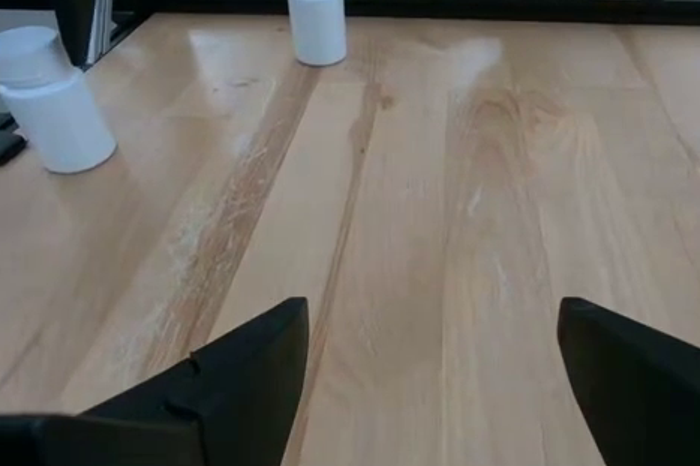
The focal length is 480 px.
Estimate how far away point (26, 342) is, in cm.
19.5
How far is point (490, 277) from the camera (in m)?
0.216
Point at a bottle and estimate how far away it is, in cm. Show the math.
Position in the image: (44, 90)
Opposite edges: (13, 116), (84, 80)
Size in pixels = sqrt((84 - 13)^2 + (116 - 80)^2) = 80 px
Physical size ≈ 4.0 cm
Distance from the camera = focal length * physical size / size in pixels = 480 * 4.0 / 80 = 24.0 cm
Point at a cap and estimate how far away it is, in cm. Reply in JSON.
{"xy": [24, 53], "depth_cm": 23.4}
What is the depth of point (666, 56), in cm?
37.4
